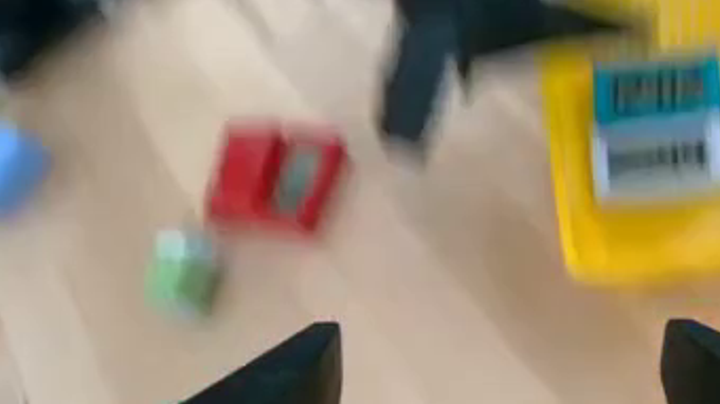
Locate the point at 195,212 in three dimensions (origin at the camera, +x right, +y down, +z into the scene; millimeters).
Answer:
(-98, 7, 434)

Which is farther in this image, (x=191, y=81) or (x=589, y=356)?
(x=191, y=81)

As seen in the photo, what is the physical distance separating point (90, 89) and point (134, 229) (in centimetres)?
13.9

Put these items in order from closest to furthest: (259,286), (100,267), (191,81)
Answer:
(259,286)
(100,267)
(191,81)

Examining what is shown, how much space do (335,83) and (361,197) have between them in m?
0.088

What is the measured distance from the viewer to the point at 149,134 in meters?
0.484

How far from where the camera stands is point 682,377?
0.305ft

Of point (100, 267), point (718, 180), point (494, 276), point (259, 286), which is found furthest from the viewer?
point (100, 267)

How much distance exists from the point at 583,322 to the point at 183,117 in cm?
30.0

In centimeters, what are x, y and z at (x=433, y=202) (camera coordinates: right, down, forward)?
(4.1, 0.0, 37.1)

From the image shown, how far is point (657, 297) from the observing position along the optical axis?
300 millimetres

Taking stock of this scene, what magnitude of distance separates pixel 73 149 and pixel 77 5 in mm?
131

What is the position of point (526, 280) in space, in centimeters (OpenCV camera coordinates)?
(8.2, 3.8, 32.9)

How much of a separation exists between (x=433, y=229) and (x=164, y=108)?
225 millimetres

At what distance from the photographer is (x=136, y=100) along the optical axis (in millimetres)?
505

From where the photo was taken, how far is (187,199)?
0.442 meters

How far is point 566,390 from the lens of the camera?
298mm

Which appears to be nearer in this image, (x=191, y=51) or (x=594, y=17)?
(x=594, y=17)

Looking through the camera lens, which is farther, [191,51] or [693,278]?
[191,51]

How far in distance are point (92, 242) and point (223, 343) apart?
13.1cm

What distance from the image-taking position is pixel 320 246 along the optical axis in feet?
1.269

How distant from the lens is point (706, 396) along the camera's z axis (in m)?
0.085

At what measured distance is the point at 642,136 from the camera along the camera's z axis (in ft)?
1.036
